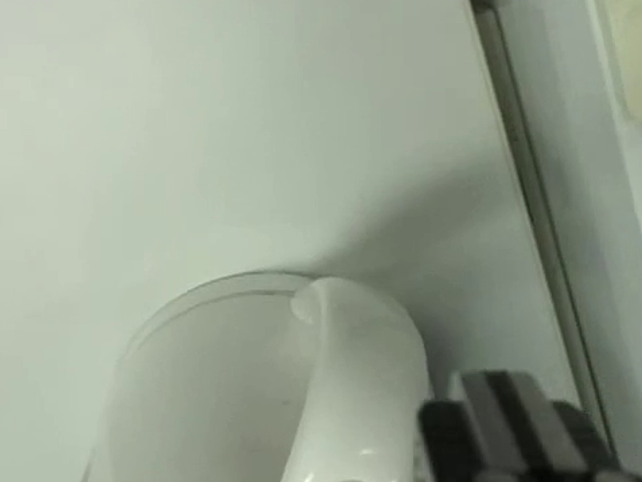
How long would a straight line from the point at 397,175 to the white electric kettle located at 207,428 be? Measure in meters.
0.161 meters.
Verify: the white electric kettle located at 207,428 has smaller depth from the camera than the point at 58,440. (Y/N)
Y.
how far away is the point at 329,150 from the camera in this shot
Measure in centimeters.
44.1 centimeters.
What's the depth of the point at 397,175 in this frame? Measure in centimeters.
44.3 centimeters.
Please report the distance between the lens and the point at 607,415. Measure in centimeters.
46.8 centimeters.
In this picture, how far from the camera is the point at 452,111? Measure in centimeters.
43.5 centimeters.
